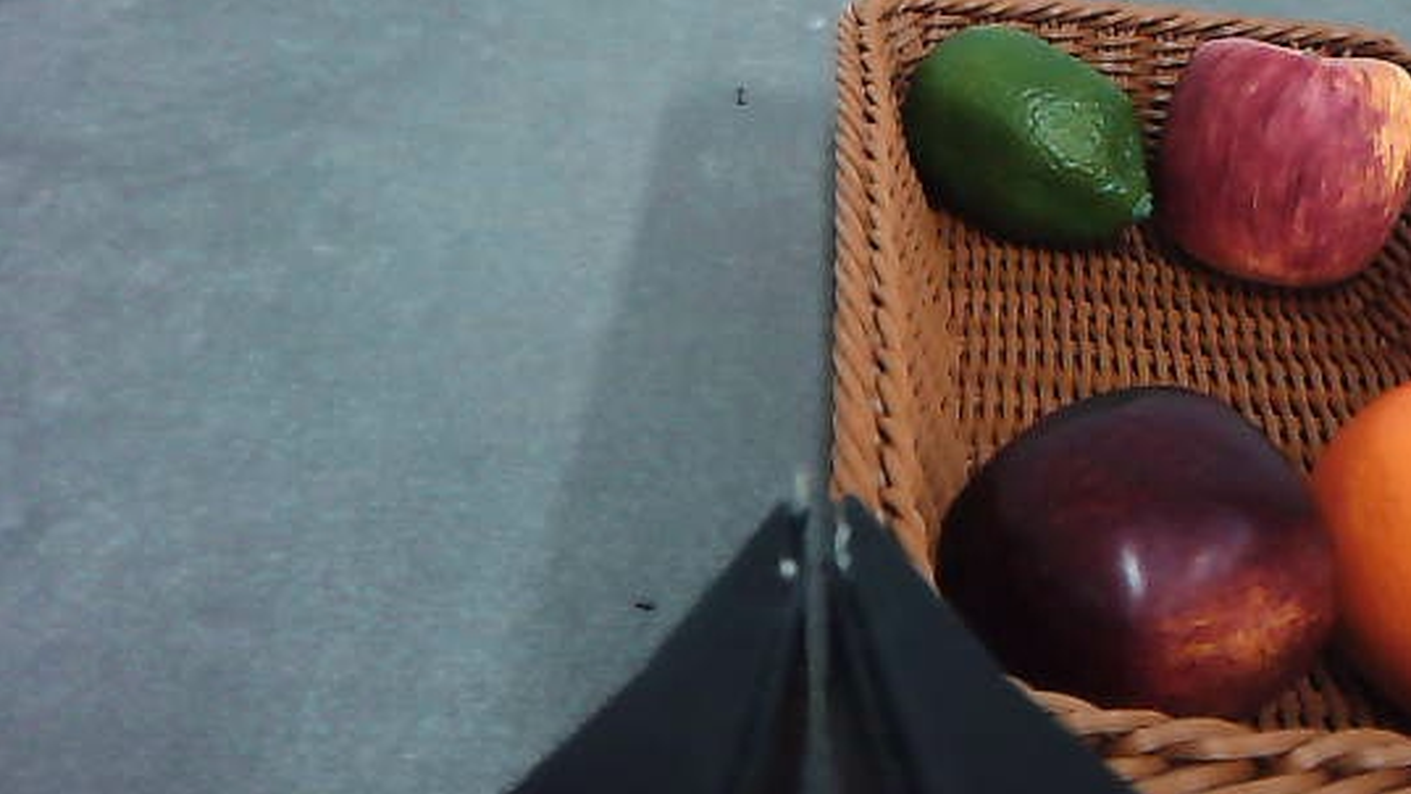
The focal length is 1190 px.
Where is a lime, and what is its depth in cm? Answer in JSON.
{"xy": [1026, 138], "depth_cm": 34.4}
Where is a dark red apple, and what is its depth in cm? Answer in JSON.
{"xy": [1139, 553], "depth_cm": 19.5}
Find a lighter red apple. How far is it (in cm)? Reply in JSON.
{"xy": [1288, 159], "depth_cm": 32.6}
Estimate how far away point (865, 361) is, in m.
0.230
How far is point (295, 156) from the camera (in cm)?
39.8
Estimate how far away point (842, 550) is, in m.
0.112
